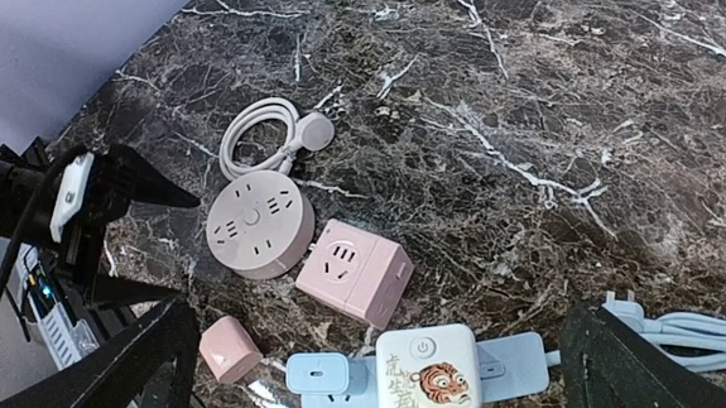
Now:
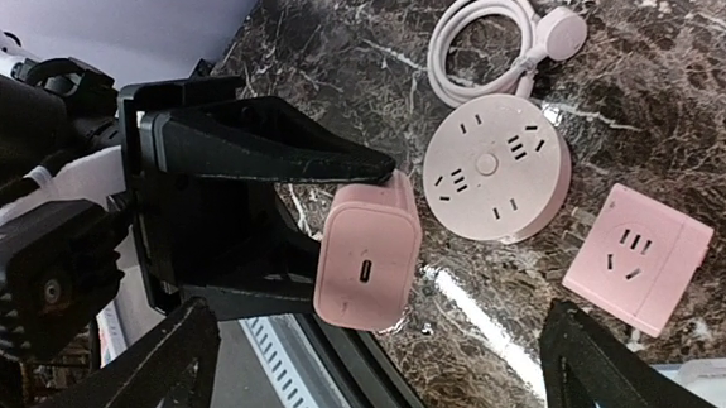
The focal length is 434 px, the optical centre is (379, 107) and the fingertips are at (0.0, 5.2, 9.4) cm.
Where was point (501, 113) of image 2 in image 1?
[265, 182]
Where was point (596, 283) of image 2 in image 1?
[316, 282]
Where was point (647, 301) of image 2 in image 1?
[353, 291]
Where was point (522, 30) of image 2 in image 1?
[288, 129]
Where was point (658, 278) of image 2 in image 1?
[360, 276]
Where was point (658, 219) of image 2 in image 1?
[359, 238]
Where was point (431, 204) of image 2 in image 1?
[210, 246]
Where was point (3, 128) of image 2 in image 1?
out of view
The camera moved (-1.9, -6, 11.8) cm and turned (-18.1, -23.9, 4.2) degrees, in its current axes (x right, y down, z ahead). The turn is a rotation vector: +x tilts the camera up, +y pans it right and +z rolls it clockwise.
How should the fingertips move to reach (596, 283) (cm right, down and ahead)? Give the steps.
In image 1: (316, 282)
Lens distortion: too large to triangulate
Estimated depth: about 18.3 cm
Right of the camera: about 10.7 cm
Down from the camera: about 8.6 cm
From the fingertips = (right, down, depth) - fingertips = (10.7, 8.6, 18.3) - (0.0, 5.2, 9.4) = (10.7, 3.4, 8.9) cm
Would closing now pinch that exact spot? no
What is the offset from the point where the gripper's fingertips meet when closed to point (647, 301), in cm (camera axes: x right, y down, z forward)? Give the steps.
In image 1: (353, 291)
Lens distortion: too large to triangulate
Estimated depth: about 16.4 cm
Right of the camera: about 12.6 cm
Down from the camera: about 9.1 cm
From the fingertips = (right, down, depth) - fingertips = (12.6, 9.1, 16.4) - (0.0, 5.2, 9.4) = (12.6, 3.9, 7.0) cm
Would closing now pinch that exact spot? no
